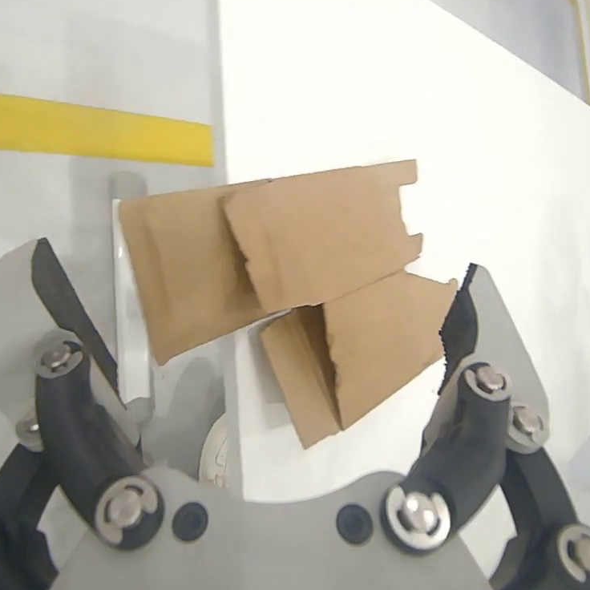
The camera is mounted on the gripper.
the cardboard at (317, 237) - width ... 75 mm
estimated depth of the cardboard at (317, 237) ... 225 mm
